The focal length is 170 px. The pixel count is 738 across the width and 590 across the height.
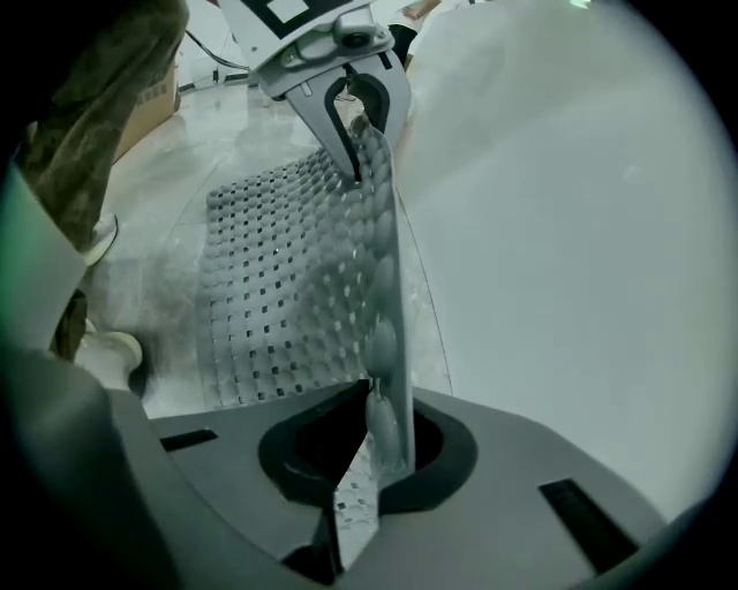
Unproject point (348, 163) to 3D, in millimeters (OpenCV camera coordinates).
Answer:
(-21, -123, 138)

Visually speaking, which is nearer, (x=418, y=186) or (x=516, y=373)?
(x=516, y=373)

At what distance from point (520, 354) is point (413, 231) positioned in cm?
32.7

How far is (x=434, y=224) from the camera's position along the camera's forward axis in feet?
1.055

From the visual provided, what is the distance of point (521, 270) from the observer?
17.1 centimetres

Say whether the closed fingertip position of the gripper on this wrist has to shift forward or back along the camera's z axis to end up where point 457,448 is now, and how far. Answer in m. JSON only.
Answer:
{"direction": "back", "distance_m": 0.065}

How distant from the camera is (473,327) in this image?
241mm

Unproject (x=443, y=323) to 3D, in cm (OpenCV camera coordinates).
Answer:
(13.1, 5.1, 30.2)

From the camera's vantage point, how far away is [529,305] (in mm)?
162

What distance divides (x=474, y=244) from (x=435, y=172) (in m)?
0.189

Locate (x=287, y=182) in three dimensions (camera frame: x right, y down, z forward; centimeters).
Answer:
(-12.8, -17.3, 22.4)

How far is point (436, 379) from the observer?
0.269 metres

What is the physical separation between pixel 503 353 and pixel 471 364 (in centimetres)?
6.1

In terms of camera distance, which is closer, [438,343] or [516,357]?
[516,357]

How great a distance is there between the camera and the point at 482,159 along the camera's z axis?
0.650 feet

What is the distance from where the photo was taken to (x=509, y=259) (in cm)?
18.6

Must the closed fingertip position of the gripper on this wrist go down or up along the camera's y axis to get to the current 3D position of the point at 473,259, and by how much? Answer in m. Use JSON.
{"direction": "up", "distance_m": 0.108}

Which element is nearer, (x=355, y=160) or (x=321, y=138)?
(x=321, y=138)

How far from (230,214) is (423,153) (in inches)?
16.12

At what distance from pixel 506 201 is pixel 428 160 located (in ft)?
0.740

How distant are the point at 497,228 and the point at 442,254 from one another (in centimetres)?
11.5

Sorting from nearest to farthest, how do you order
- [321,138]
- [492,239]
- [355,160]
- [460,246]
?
[321,138], [355,160], [492,239], [460,246]

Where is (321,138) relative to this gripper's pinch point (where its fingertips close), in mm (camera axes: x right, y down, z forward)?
(-37, -189, 11)

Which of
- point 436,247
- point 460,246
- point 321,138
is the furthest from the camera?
point 436,247

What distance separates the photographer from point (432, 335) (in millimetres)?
301

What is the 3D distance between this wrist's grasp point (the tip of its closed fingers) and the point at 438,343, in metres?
0.234

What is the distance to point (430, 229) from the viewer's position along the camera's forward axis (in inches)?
13.10
